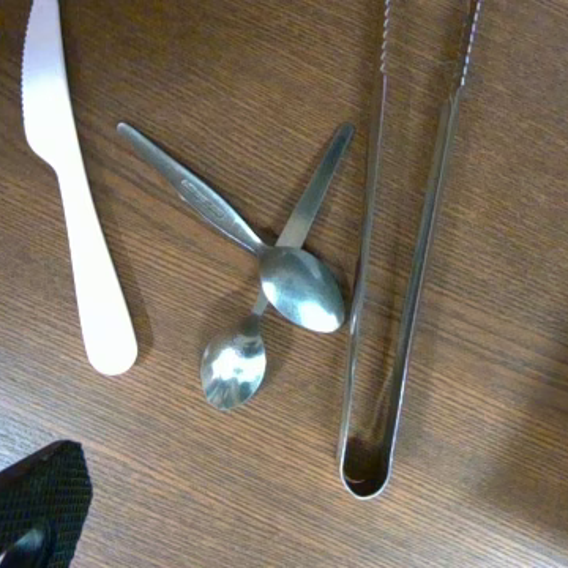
Q: Reading the image from left to right, which do you come to first, the slim metal utensil handle at column 366, row 488 or the long metal handle at column 198, row 194?
A: The long metal handle
Q: Taking horizontal pixel position as a number rising toward the right, does the long metal handle at column 198, row 194 score lower than the slim metal utensil handle at column 366, row 488?
A: Yes
